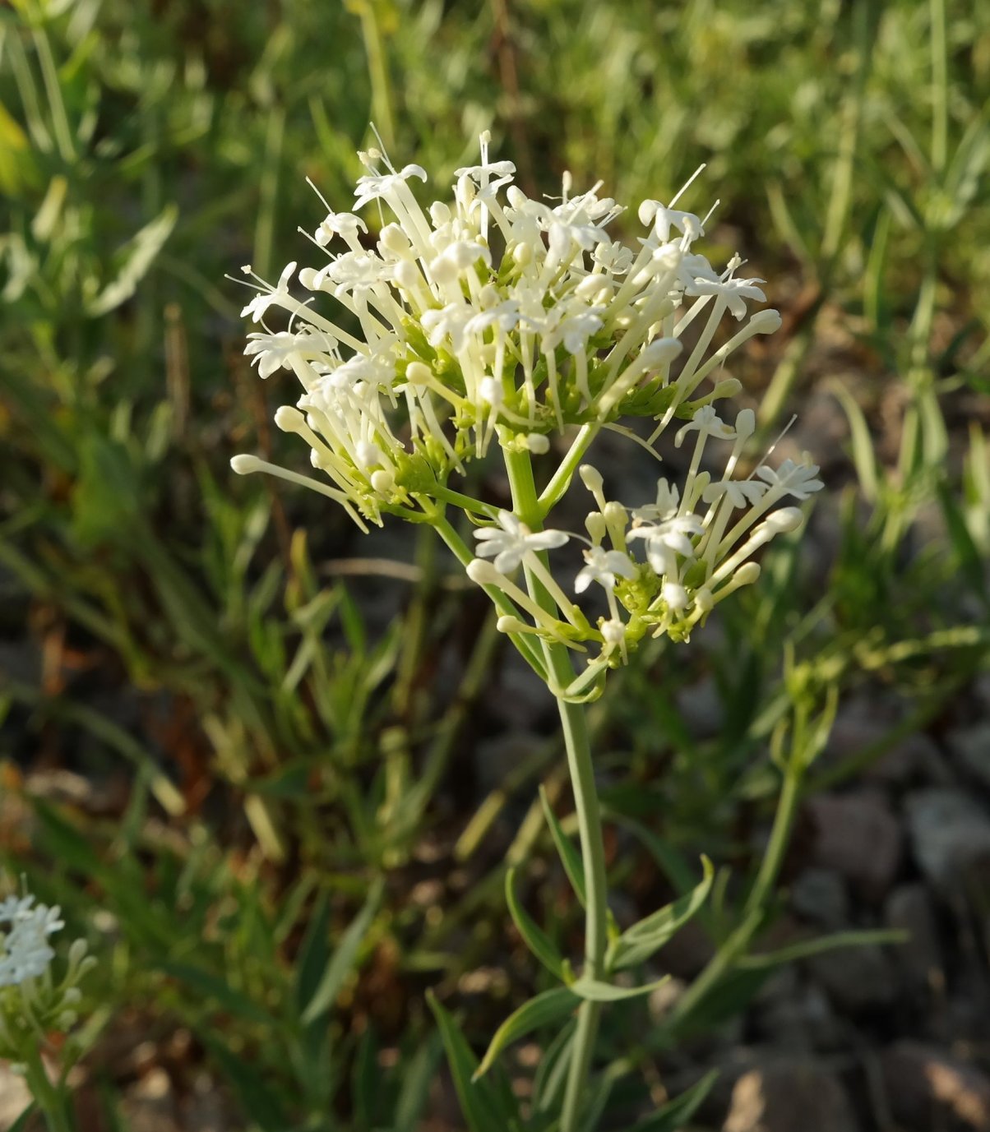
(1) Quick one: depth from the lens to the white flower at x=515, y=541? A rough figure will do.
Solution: 19 cm
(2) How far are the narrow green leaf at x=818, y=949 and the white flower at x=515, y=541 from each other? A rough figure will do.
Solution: 11 cm
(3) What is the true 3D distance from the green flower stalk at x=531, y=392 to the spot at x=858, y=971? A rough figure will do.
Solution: 20 cm
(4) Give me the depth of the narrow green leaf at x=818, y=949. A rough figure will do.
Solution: 28 cm
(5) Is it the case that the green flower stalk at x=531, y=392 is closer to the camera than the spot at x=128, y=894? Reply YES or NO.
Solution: YES
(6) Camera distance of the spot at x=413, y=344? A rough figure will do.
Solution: 21 cm
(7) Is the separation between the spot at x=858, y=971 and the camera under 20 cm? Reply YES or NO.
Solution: NO
